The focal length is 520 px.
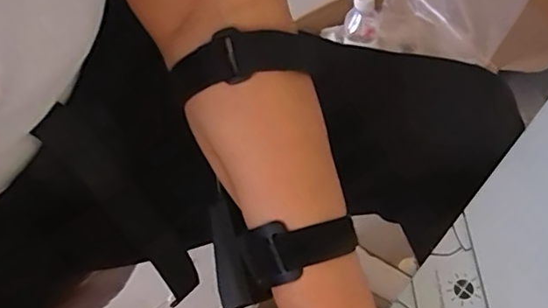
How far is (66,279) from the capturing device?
1.299ft

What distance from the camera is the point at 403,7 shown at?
1.049m

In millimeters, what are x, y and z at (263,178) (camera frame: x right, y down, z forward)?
(-4, 14, 297)

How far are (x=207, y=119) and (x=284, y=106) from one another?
43 millimetres

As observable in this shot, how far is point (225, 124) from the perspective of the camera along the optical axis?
297 mm

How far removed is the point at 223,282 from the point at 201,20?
0.160 metres

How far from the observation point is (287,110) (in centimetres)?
29.4

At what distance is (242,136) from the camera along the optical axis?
296 millimetres

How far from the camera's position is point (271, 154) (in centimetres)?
29.5

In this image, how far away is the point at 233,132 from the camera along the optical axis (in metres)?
0.297

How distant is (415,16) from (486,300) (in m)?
0.800

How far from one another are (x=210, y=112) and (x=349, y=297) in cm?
12.9

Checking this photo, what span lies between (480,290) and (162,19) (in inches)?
10.35

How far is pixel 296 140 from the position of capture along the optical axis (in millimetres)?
299

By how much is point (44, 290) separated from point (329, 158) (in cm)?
22.3

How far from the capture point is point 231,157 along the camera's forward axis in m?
0.303

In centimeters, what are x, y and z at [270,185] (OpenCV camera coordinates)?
(0.0, 1.8, 29.6)

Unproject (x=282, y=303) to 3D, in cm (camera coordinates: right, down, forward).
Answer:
(0.6, 8.6, 30.0)
